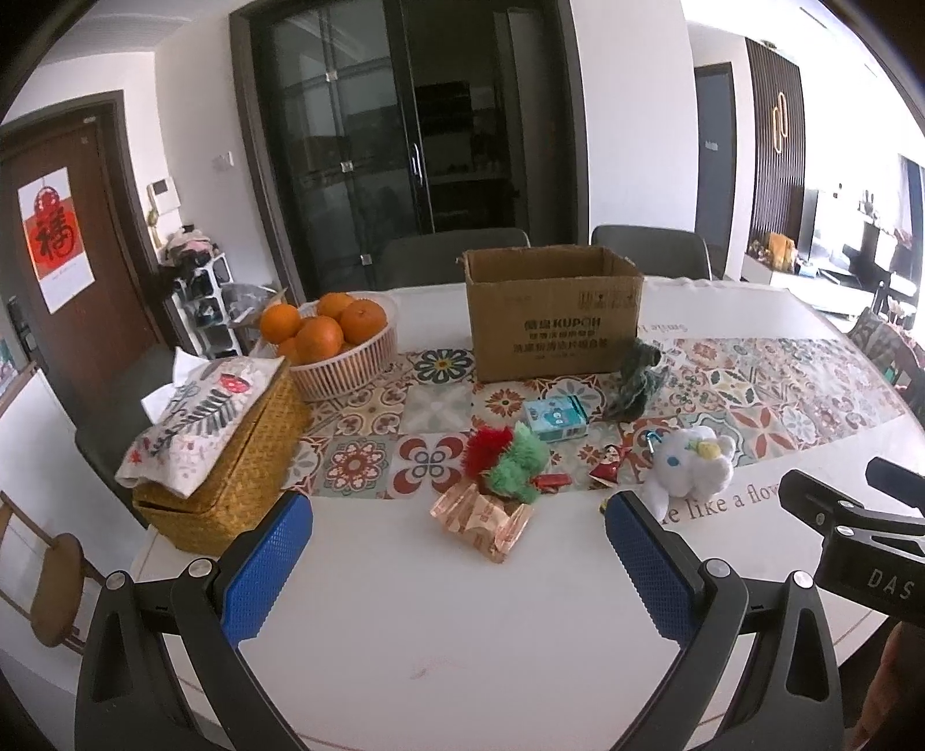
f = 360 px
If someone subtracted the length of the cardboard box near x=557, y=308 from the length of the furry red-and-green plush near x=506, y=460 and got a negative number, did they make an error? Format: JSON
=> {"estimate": "no"}
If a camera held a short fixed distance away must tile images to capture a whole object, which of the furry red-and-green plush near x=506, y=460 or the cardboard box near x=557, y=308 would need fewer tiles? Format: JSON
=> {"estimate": "the furry red-and-green plush"}
